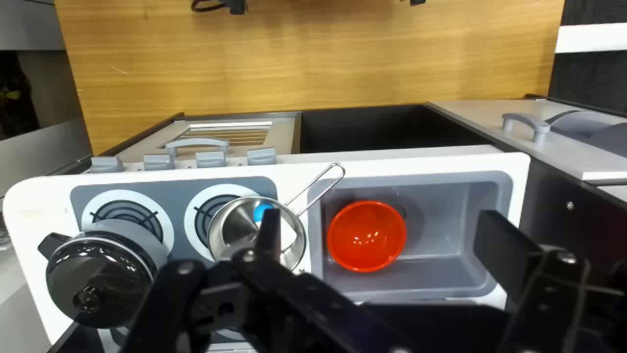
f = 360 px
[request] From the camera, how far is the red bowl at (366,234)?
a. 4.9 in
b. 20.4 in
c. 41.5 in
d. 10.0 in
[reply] b.
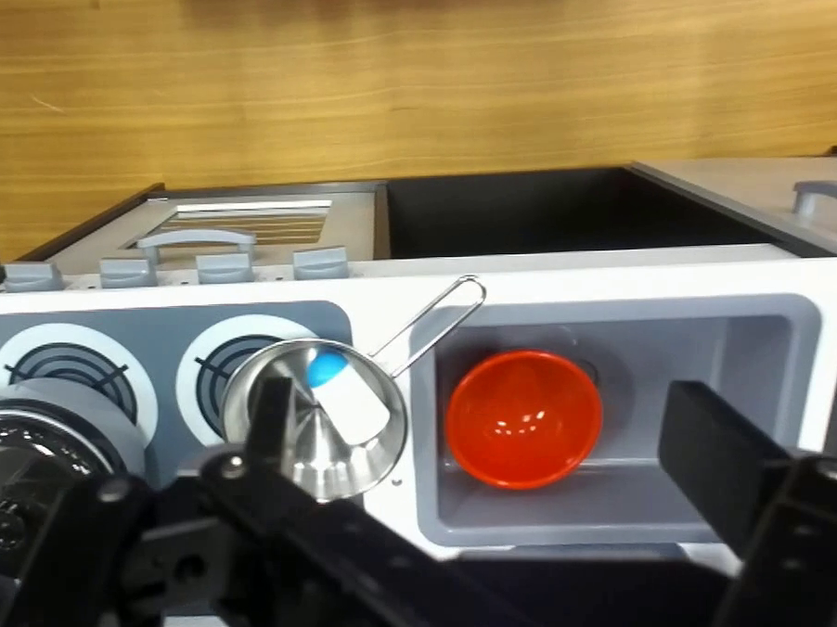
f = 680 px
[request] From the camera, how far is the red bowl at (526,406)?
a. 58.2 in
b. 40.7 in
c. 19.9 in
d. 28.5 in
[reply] c.
